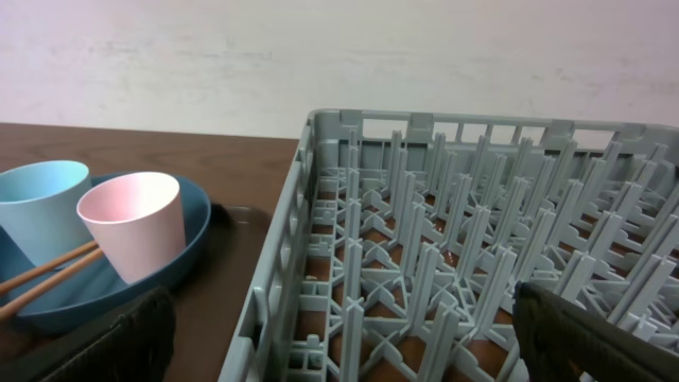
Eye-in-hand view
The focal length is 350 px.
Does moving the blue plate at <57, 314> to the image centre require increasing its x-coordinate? yes
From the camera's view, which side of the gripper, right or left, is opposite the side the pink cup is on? right
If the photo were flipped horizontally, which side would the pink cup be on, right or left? right
